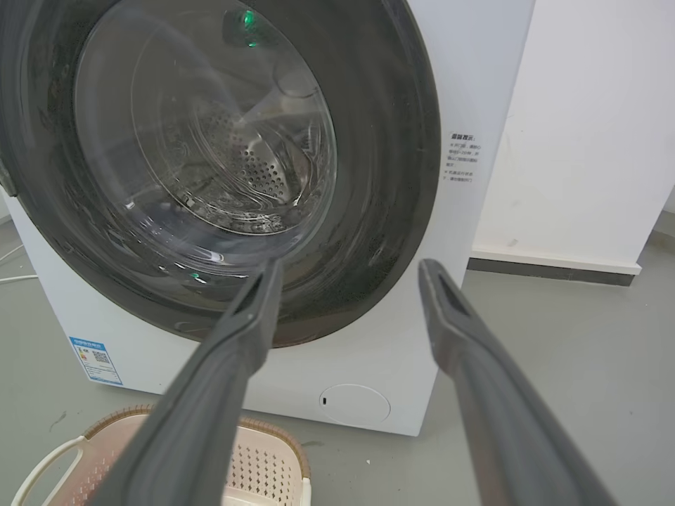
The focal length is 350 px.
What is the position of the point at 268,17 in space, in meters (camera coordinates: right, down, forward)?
(-0.059, -0.200, 0.291)

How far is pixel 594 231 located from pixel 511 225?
0.220m

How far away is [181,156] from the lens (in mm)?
447

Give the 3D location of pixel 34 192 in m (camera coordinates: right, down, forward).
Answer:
(-0.364, -0.073, 0.413)

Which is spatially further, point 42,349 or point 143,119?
point 42,349

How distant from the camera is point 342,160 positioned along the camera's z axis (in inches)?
13.45

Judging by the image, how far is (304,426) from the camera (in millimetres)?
628

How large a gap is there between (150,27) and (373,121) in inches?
9.88

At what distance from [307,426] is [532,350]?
53.6 centimetres

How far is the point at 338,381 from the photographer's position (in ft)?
1.782

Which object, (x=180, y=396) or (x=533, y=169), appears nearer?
(x=180, y=396)

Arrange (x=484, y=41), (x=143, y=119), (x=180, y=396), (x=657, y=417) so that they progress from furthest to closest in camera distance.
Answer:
(x=657, y=417) → (x=143, y=119) → (x=484, y=41) → (x=180, y=396)

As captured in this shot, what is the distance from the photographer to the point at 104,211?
0.440m

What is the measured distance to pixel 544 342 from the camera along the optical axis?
0.809 metres

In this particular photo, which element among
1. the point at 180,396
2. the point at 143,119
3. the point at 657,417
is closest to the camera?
the point at 180,396

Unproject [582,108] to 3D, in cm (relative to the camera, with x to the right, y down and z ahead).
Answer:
(56.7, -33.5, 77.9)

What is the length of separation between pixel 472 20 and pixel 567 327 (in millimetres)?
824

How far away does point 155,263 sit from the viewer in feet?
1.529

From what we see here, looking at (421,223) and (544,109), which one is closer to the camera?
(421,223)

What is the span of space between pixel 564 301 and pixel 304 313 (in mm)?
837

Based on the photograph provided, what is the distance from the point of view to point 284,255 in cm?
43.3

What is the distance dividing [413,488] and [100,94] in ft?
2.263

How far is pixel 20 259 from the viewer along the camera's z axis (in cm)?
107.2
